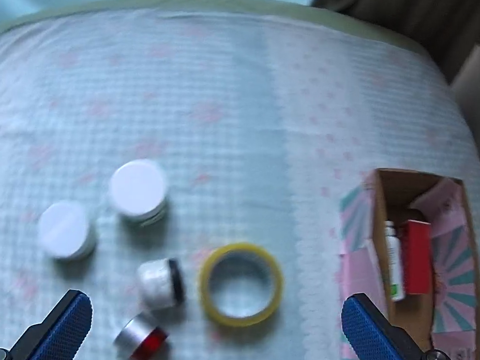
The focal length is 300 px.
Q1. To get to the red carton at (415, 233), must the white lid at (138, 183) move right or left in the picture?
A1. Right

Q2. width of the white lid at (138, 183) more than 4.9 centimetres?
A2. Yes

